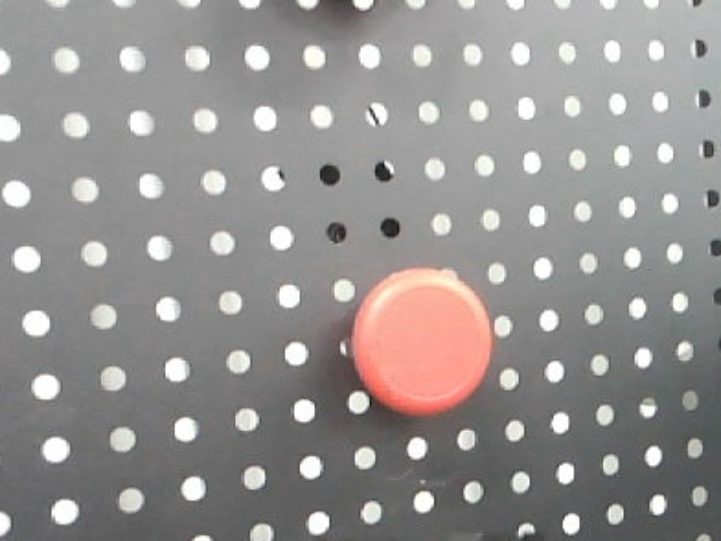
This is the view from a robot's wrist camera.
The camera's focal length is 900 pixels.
(1) If an object sitting exactly at the photo's centre swapped places with the pegboard located at column 140, row 183, which way would that object move, left or right?
Solution: left
(2) A card covers exactly one half of the image, left or right. Which half must it be if the pegboard located at column 140, row 183 is showing?
Solution: right
